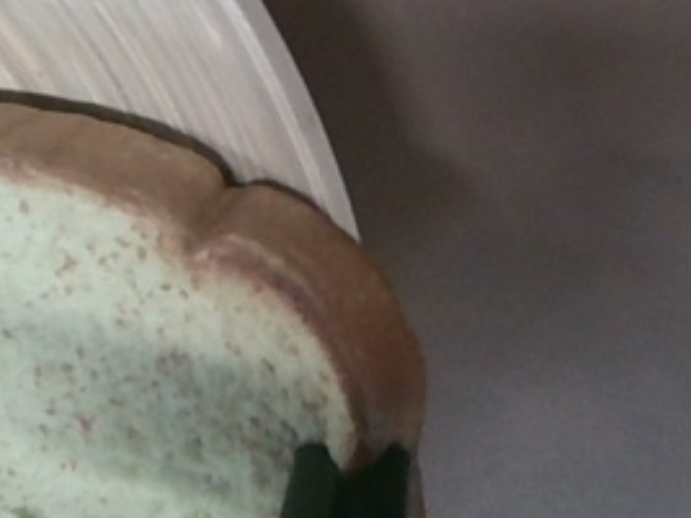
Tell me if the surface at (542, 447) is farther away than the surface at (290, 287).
yes
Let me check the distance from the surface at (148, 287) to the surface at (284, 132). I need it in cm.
approximately 3.4 cm
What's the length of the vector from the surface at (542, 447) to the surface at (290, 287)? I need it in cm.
approximately 9.4 cm
